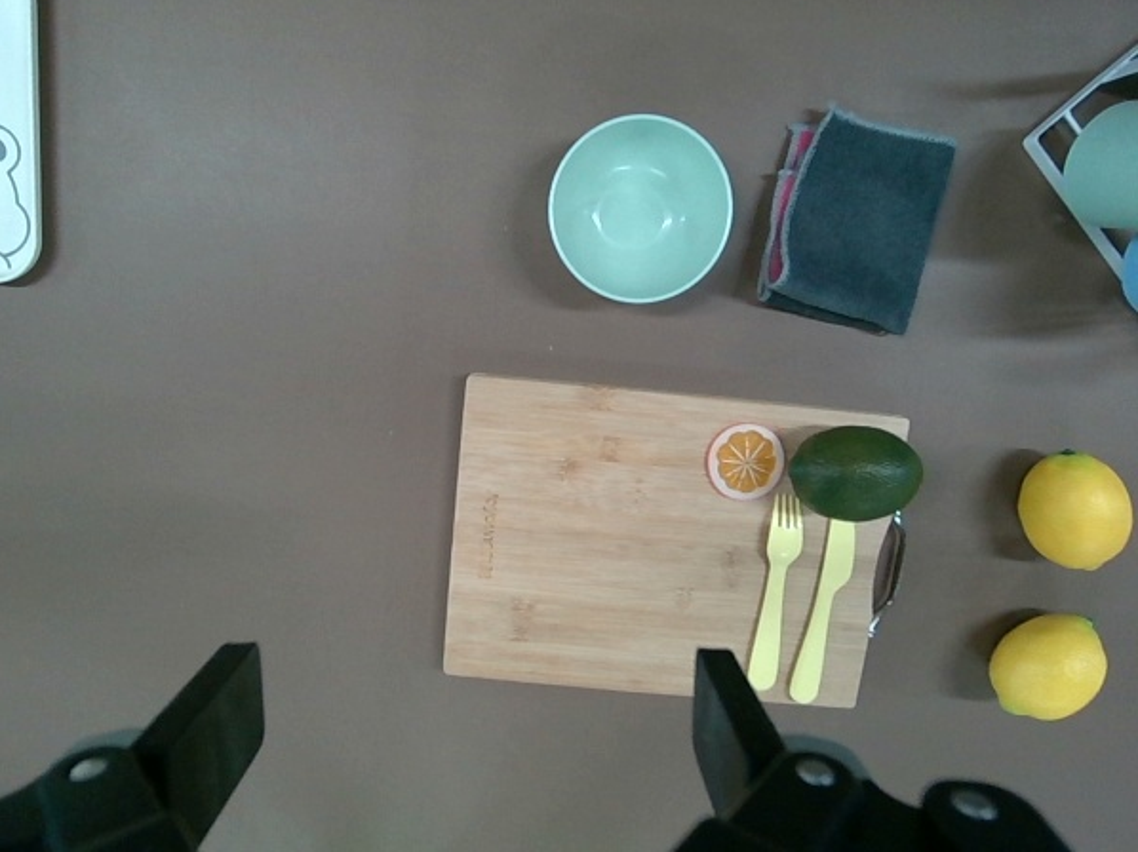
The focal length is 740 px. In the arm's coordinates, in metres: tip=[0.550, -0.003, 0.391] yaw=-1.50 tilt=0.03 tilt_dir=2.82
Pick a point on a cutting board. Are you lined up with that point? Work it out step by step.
Cutting board: at (606, 537)
Spot straight below the gripper: (519, 407)
Offset right in the picture ~ 0.064 m
Offset up in the picture ~ -0.101 m
Picture right, in the arm's axes = (cos(yaw), sin(yaw)) = (cos(-1.50), sin(-1.50)) = (0.071, -0.997)
Picture up, in the arm's axes = (-sin(yaw), cos(yaw)) = (0.997, 0.071)
Move = offset right * picture right + offset up * picture up = 0.064 * (0.071, -0.997) + (-0.101) * (0.997, 0.071) = (-0.096, -0.071) m
New position = tip + move = (0.550, -0.003) + (-0.096, -0.071) = (0.454, -0.074) m
Distance to move = sqrt((-0.096)**2 + (-0.071)**2) = 0.119 m
Lined up (within 0.02 m)? 0.119 >= 0.02, so no
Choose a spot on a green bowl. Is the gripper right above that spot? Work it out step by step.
Green bowl: at (644, 206)
Spot straight below the gripper: (519, 407)
Offset right in the picture ~ 0.090 m
Offset up in the picture ~ 0.142 m
Picture right, in the arm's axes = (cos(yaw), sin(yaw)) = (cos(-1.50), sin(-1.50)) = (0.071, -0.997)
Picture up, in the arm's axes = (-sin(yaw), cos(yaw)) = (0.997, 0.071)
Move = offset right * picture right + offset up * picture up = 0.090 * (0.071, -0.997) + 0.142 * (0.997, 0.071) = (0.148, -0.080) m
New position = tip + move = (0.550, -0.003) + (0.148, -0.080) = (0.698, -0.083) m
Distance to move = sqrt(0.148**2 + (-0.080)**2) = 0.168 m
Lined up (within 0.02 m)? 0.168 >= 0.02, so no
